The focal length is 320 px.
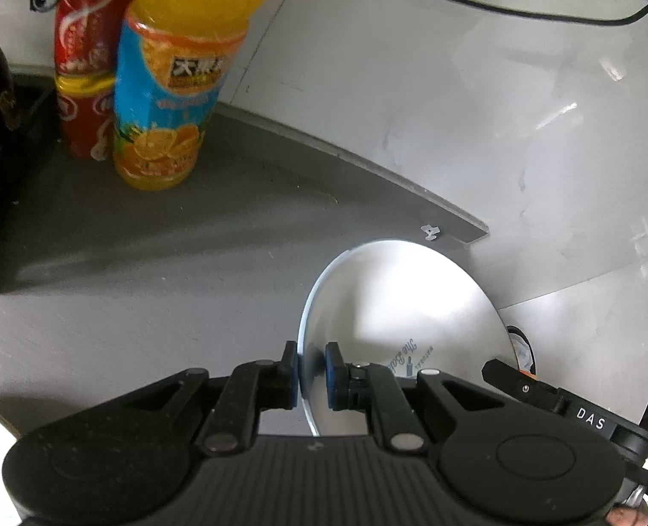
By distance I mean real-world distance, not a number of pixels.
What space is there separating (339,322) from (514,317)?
3.093 feet

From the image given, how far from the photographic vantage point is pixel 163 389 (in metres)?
0.077

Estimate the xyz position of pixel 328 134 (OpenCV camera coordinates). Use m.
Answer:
(0.005, -0.134, 0.314)

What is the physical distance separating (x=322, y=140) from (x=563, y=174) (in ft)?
1.093

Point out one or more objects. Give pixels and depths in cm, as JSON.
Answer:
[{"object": "desk", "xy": [147, 288], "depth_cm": 21.9}, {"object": "plate", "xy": [403, 314], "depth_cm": 18.8}, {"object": "orange juice bottle", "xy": [164, 105], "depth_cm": 16.9}]

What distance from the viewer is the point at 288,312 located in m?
0.276

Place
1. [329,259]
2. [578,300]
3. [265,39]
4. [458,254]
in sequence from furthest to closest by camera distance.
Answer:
1. [578,300]
2. [458,254]
3. [329,259]
4. [265,39]

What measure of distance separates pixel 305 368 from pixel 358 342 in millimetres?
49

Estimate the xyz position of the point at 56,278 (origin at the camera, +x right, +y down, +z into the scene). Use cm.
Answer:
(-20.1, 1.0, 17.9)

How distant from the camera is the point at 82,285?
0.190 meters

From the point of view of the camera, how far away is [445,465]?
0.050 m

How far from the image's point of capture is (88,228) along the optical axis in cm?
20.6

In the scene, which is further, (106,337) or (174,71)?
(106,337)

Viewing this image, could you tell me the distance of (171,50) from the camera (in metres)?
0.133

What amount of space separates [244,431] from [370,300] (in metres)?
0.128

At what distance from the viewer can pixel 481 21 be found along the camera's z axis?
7.23 inches

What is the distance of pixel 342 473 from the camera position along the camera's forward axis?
1.94 inches

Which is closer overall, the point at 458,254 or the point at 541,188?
the point at 541,188
